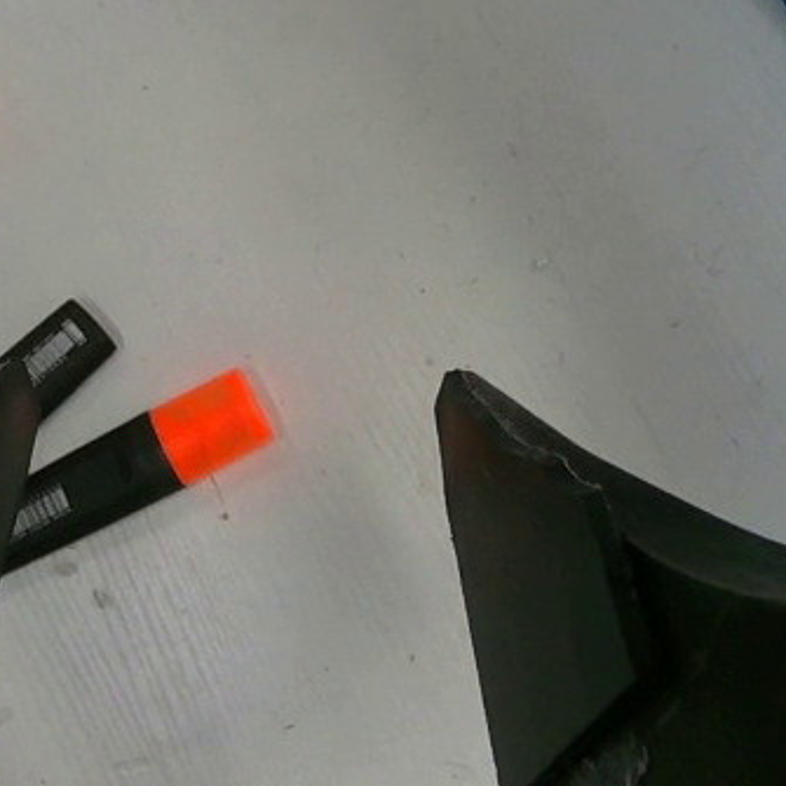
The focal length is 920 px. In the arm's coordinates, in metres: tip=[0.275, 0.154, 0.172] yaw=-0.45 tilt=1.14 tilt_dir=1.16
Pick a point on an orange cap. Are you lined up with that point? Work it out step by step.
Orange cap: at (217, 423)
Spot straight below the gripper: (289, 460)
Offset right in the picture: about -0.022 m
Offset up in the picture: about 0.009 m
Picture right, in the arm's axes = (cos(yaw), sin(yaw)) = (cos(-0.45), sin(-0.45)) = (0.900, -0.435)
Picture up, in the arm's axes = (-sin(yaw), cos(yaw)) = (0.435, 0.900)
Move = offset right * picture right + offset up * picture up = -0.022 * (0.900, -0.435) + 0.009 * (0.435, 0.900) = (-0.016, 0.018) m
New position = tip + move = (0.275, 0.154) + (-0.016, 0.018) = (0.259, 0.172) m
Length of the move = sqrt((-0.016)^2 + 0.018^2) = 0.024 m
Lined up (within 0.02 m)? 0.024 >= 0.02, so no
